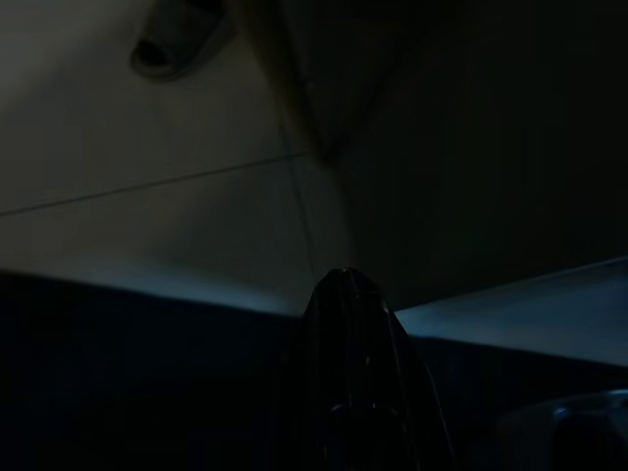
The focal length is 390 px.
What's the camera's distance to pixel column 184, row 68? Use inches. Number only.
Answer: 30.4
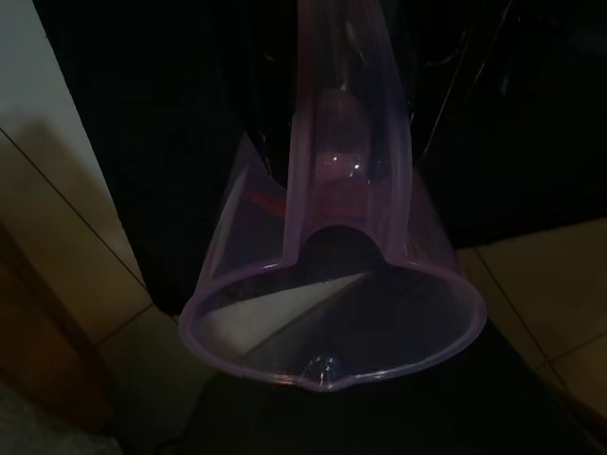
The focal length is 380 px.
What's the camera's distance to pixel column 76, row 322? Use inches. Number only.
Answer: 30.4
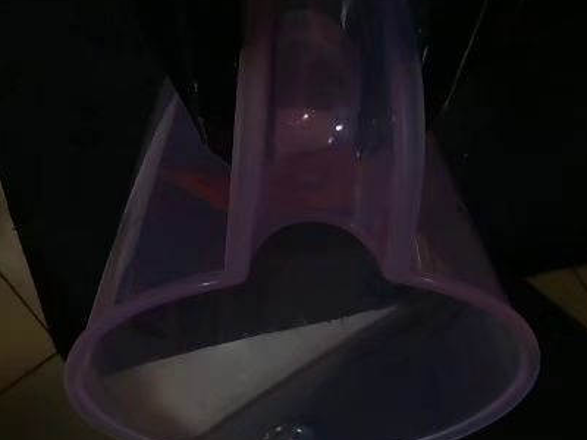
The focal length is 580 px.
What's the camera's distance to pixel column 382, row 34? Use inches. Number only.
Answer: 3.2
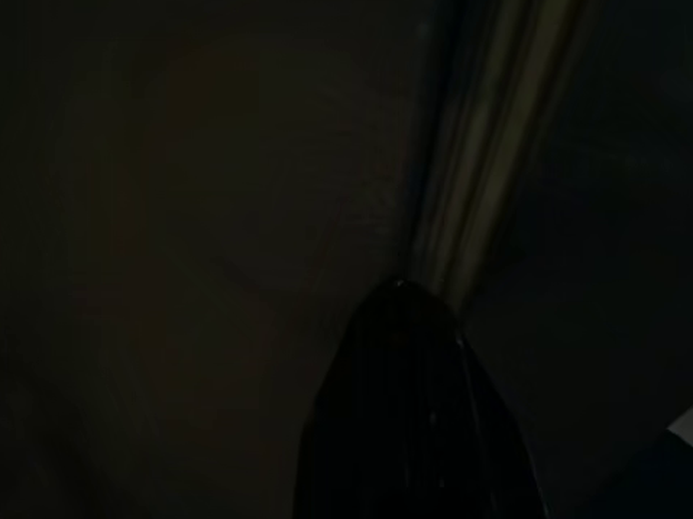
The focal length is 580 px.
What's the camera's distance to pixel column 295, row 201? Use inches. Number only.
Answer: 3.9
